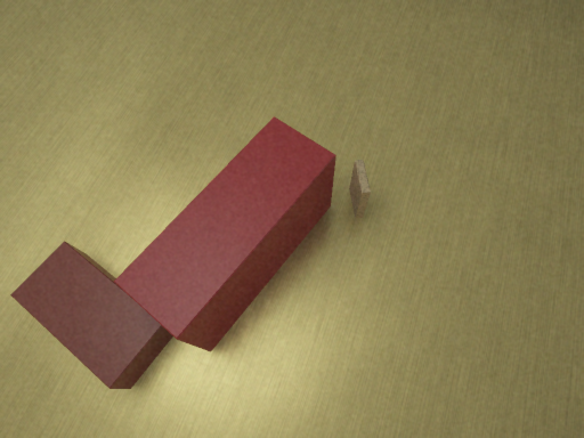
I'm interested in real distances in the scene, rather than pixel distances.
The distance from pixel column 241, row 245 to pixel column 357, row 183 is 0.128 m.
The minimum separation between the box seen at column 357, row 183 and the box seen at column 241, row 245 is 0.022 m.
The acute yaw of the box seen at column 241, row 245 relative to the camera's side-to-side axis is 52 deg.
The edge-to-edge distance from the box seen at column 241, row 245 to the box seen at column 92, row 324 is 0.004 m.
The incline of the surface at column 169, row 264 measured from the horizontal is 0 deg.
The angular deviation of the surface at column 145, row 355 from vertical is 1 deg.
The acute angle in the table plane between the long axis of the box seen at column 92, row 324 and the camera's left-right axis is 36 deg.
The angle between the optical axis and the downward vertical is 24 deg.
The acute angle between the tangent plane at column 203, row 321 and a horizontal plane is 90 deg.
